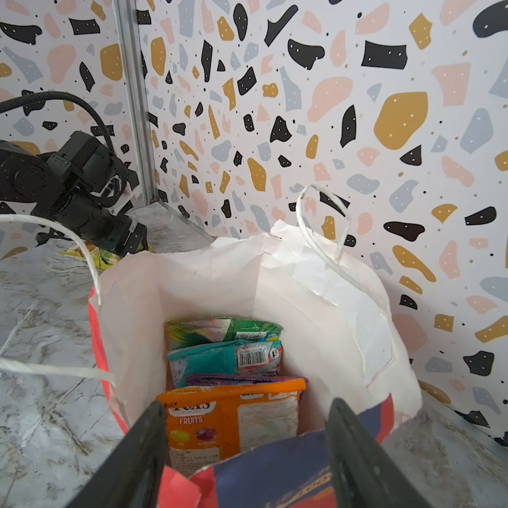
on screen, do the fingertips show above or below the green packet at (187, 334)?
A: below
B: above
A
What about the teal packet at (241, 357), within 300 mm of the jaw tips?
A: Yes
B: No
A
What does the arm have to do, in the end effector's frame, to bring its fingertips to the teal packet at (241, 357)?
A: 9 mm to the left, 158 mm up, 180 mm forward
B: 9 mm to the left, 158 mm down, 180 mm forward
B
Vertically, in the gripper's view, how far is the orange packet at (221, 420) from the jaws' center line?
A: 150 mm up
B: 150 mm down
B
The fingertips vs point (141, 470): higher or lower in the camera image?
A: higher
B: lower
A
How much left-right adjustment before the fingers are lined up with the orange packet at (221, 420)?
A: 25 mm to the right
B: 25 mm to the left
B
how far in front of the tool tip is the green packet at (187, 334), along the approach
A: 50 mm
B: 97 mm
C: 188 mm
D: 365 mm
C
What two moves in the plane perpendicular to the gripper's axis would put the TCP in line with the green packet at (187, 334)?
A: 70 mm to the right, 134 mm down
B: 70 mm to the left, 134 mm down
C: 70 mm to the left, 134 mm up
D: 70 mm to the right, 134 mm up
B
